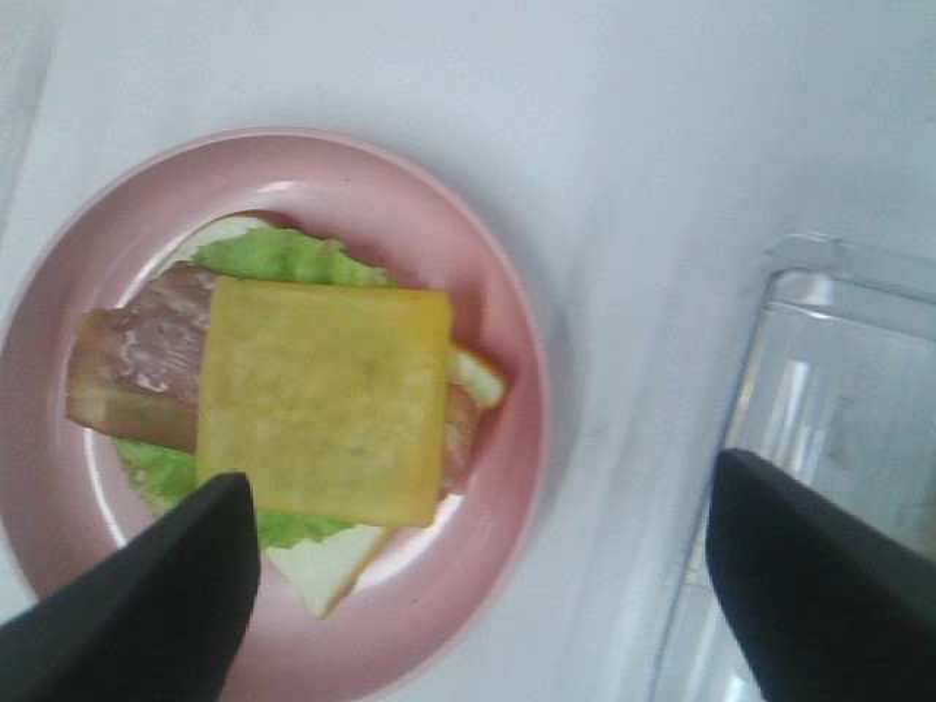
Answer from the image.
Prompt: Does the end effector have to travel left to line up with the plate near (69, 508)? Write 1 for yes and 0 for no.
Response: 1

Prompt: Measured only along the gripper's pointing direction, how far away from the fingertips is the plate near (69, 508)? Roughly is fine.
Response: 0.14 m

